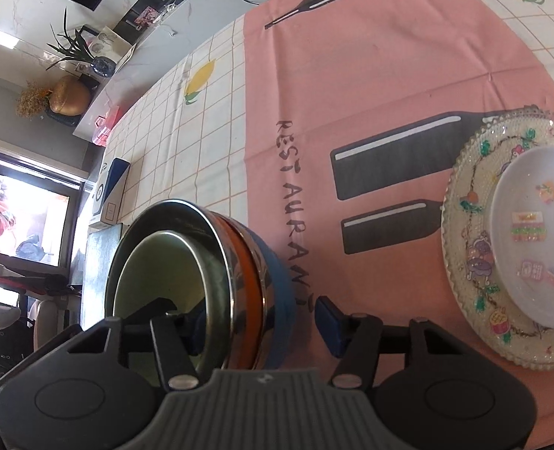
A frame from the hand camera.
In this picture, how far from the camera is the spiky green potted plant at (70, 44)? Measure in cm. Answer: Roughly 112.8 centimeters.
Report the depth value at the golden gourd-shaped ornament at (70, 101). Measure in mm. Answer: Around 1461 millimeters.
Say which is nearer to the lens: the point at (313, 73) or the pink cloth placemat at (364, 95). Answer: That's the pink cloth placemat at (364, 95).
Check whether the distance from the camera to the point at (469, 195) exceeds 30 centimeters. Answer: no
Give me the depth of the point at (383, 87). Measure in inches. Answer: The camera is 7.6 inches from the point at (383, 87).
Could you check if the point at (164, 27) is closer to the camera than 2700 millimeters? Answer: yes
